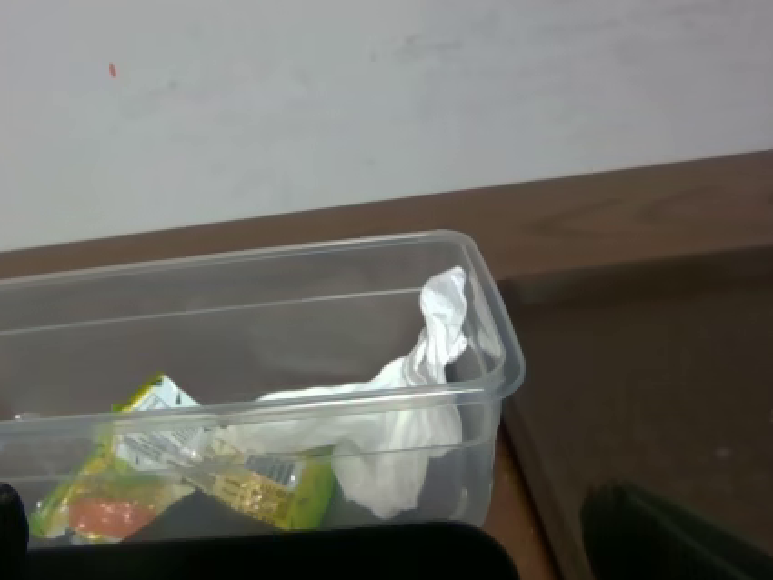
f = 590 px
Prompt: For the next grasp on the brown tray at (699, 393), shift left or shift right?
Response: right

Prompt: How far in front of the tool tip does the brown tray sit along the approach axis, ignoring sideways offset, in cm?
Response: 19.2

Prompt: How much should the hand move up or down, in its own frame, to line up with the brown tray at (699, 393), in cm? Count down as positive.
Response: 11.1

